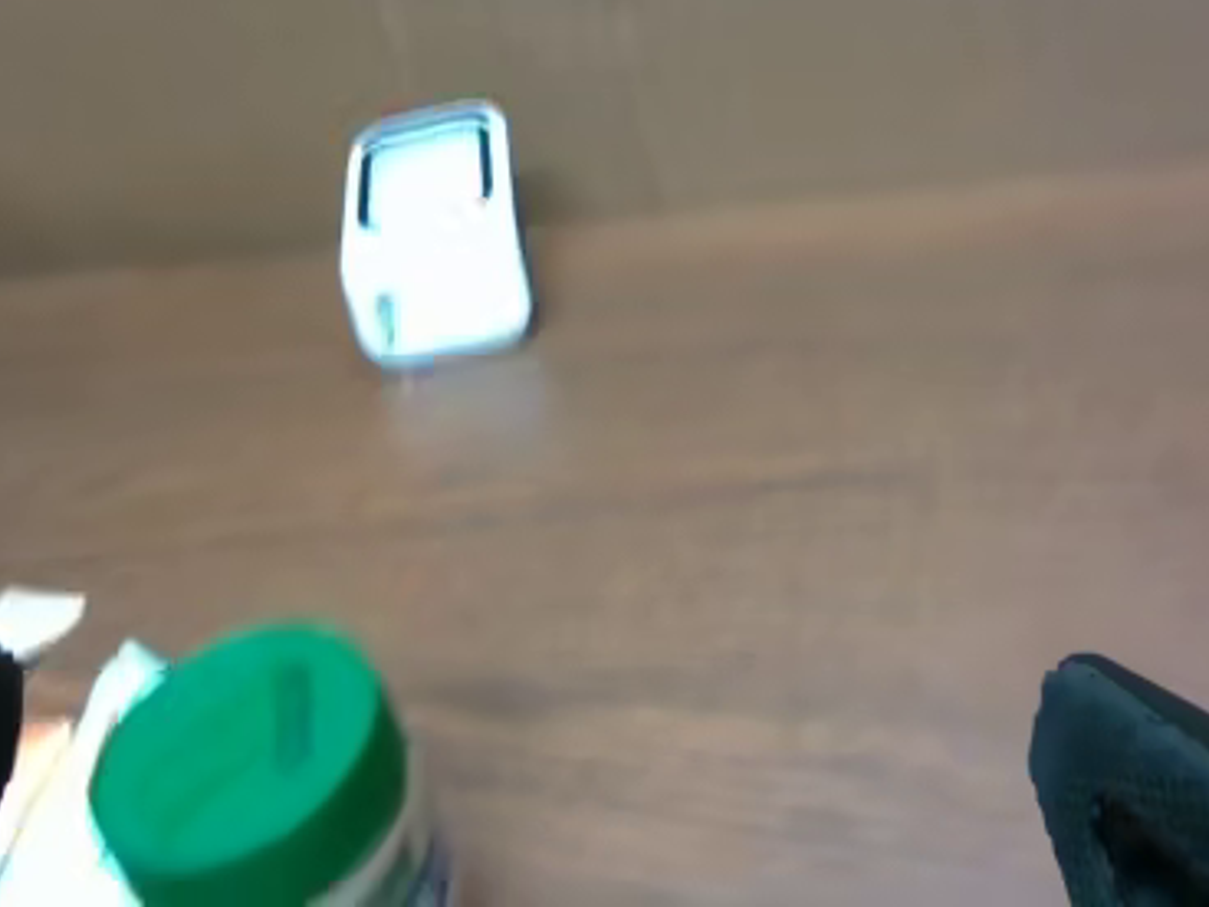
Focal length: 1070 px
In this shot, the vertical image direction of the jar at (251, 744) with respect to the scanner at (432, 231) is down.
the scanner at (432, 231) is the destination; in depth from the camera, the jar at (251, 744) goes farther
